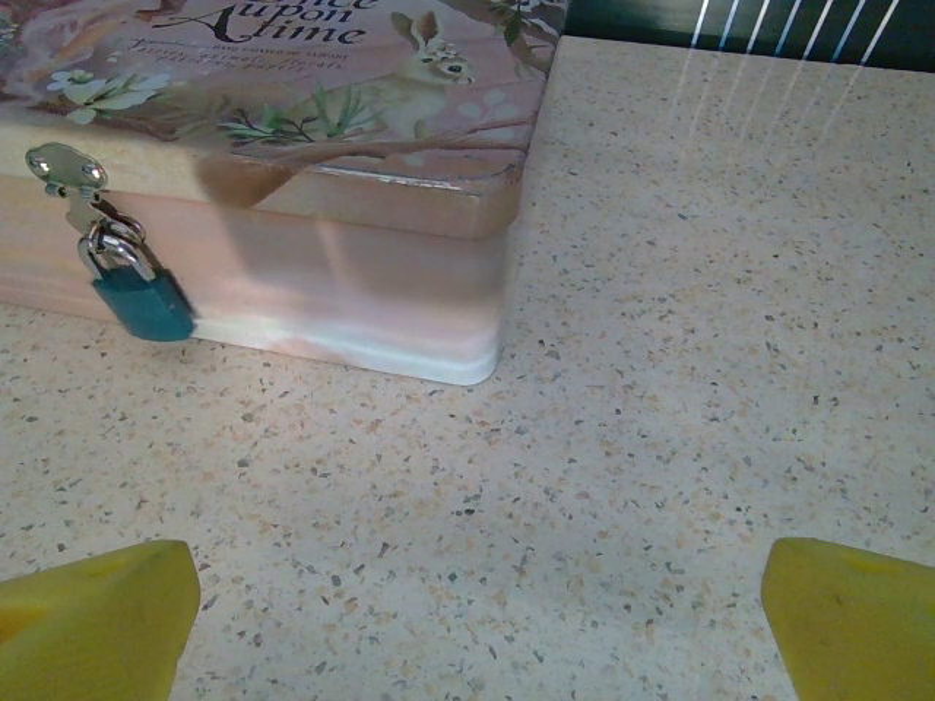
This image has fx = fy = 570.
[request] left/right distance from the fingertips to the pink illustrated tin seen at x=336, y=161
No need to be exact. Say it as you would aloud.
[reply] thirty-five millimetres left
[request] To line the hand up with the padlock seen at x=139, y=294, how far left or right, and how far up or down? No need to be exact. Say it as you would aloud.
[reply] one hundred eight millimetres left and ten millimetres up
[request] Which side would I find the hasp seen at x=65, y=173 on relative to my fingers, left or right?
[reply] left
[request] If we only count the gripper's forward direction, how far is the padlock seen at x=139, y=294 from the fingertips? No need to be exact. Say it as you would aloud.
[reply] one hundred three millimetres
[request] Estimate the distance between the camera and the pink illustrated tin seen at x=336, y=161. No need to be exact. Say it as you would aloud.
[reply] one hundred forty-two millimetres
